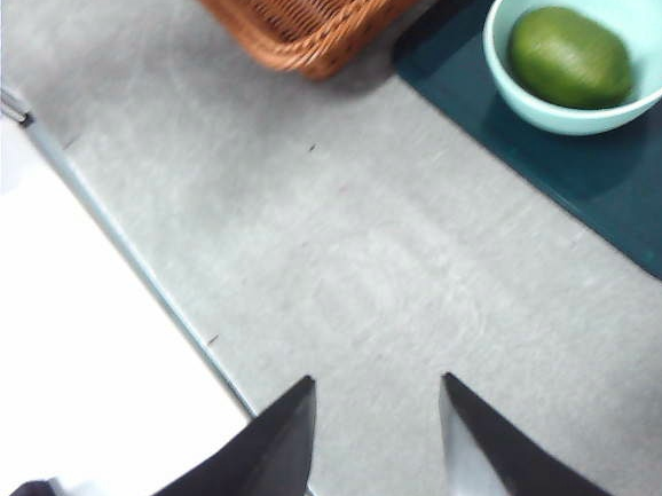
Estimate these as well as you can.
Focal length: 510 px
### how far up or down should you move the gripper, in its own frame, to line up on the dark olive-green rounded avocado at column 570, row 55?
You'd move 0.078 metres up.

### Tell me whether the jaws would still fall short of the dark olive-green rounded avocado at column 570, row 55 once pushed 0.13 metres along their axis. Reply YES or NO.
YES.

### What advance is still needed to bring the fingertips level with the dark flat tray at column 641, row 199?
The dark flat tray at column 641, row 199: 0.217 metres.

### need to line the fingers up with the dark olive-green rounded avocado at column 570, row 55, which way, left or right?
Right.

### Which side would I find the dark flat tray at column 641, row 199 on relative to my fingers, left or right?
Hmm, right.

